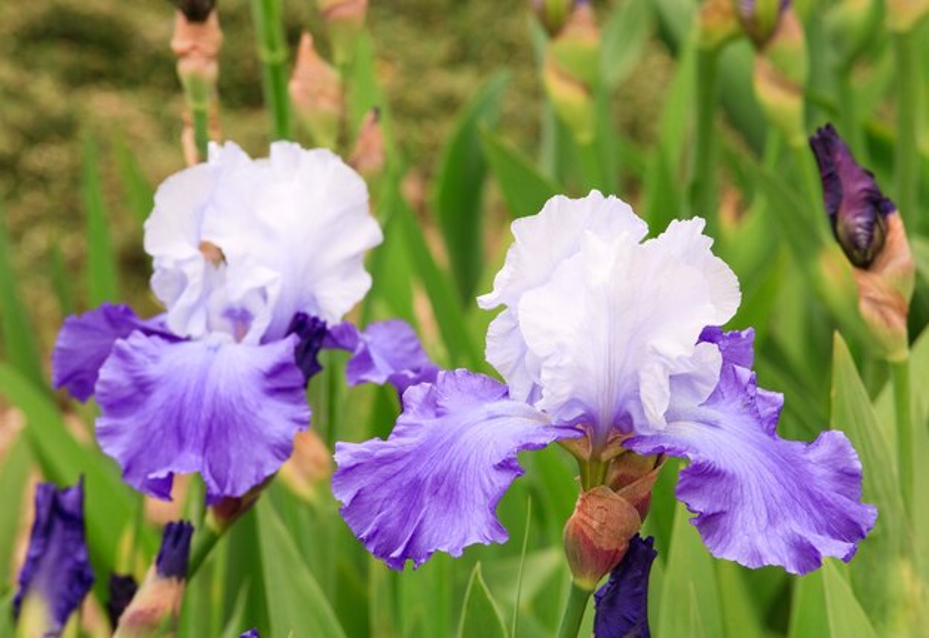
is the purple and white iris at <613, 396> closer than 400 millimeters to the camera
No.
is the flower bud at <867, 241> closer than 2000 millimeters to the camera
Yes.
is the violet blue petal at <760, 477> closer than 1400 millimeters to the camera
Yes.
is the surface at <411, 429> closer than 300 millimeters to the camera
No.
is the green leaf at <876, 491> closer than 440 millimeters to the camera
No.
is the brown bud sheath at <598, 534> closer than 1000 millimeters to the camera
Yes.
